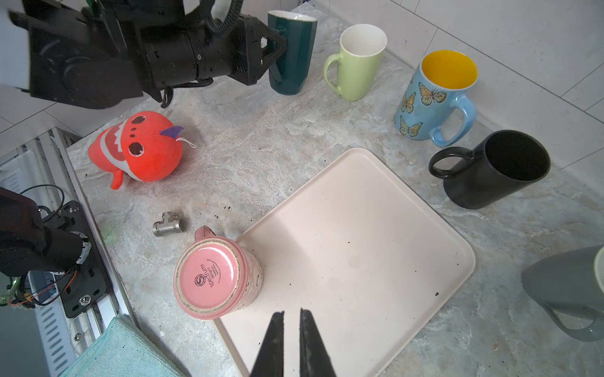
- To protect a centred gripper from the black mug at pixel (506, 162), on which side should a bumper pad go, right or left?
- Right.
- If you rotated this photo by 180 degrees, would the pink mug at pixel (219, 275) be the higher of the two, compared with the teal mug at pixel (294, 26)?
- Yes.
